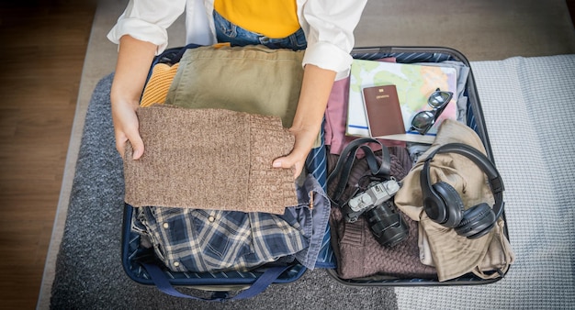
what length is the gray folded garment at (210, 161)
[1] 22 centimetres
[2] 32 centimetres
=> 2
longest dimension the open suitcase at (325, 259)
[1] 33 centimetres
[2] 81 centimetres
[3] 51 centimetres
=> 2
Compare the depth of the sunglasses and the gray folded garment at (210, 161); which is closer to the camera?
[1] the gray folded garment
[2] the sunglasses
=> 1
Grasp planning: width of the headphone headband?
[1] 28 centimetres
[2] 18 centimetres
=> 2
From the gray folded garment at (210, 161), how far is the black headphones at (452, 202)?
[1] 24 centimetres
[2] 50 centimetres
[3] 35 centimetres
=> 2
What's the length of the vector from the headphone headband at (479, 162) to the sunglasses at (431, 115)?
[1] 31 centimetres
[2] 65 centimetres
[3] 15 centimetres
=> 3
